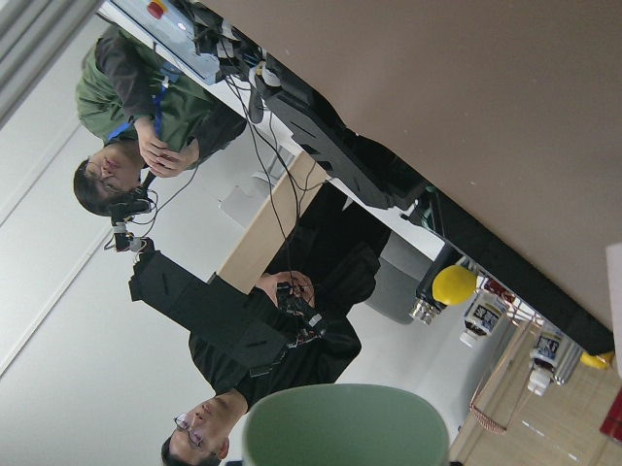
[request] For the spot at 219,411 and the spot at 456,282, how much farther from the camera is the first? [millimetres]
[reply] Approximately 639 millimetres
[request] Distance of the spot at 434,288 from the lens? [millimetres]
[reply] Approximately 859 millimetres
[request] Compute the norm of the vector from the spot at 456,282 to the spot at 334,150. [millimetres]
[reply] Approximately 355 millimetres
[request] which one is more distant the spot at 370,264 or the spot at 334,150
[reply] The spot at 370,264
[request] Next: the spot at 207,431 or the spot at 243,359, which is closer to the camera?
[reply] The spot at 243,359
